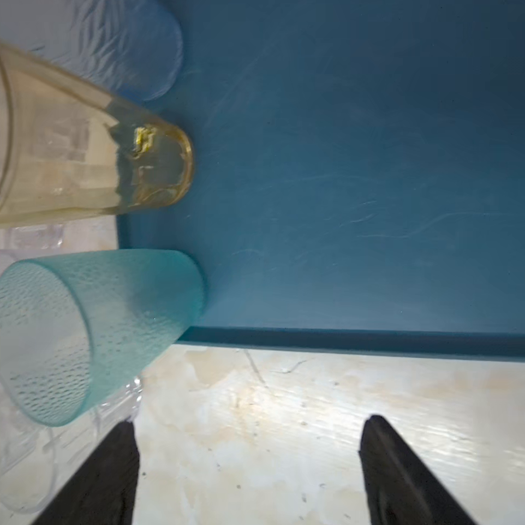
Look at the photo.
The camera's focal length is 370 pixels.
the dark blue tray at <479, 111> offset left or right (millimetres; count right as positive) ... 125
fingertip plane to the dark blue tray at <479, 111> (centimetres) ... 15
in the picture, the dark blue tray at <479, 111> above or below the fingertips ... above
